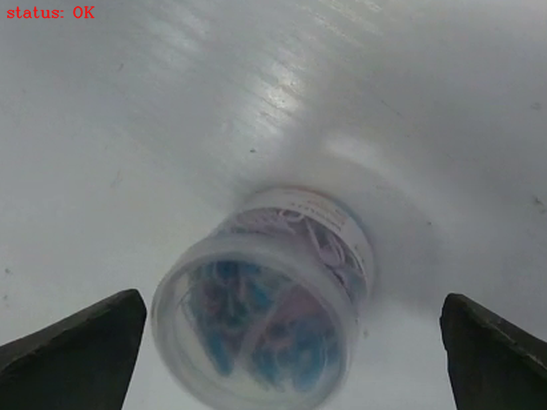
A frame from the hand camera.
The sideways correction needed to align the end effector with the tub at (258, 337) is 0.3 in left.
